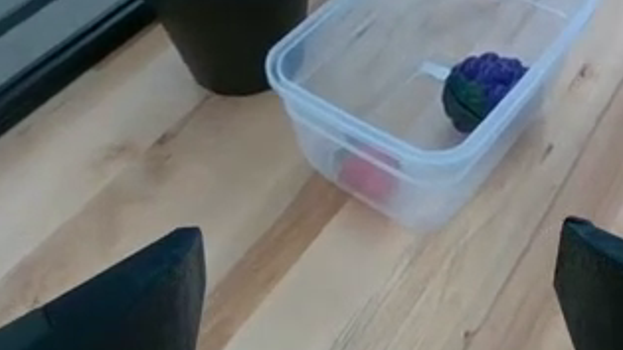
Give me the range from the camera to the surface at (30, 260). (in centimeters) About 36.6 centimeters.
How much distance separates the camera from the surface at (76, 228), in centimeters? About 37.7 centimeters.
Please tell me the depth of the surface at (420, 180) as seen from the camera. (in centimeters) About 29.9 centimeters.
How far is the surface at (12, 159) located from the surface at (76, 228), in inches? About 3.1 inches.
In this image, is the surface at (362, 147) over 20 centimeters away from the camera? Yes.
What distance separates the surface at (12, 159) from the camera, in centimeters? About 41.6 centimeters.
